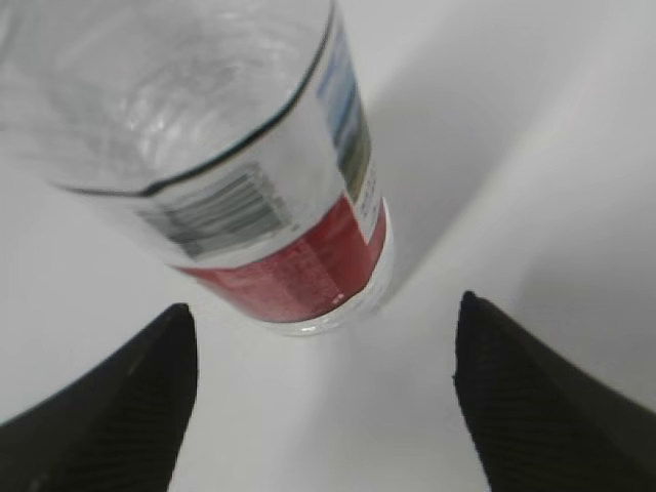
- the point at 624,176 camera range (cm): 19.0
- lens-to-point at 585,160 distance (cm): 19.6
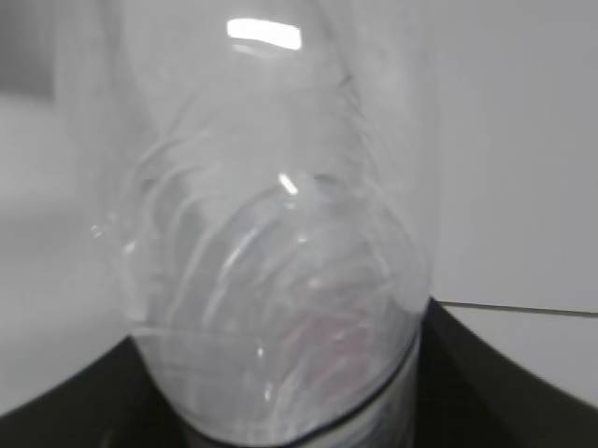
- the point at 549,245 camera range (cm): 30.9
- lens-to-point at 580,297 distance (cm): 30.0
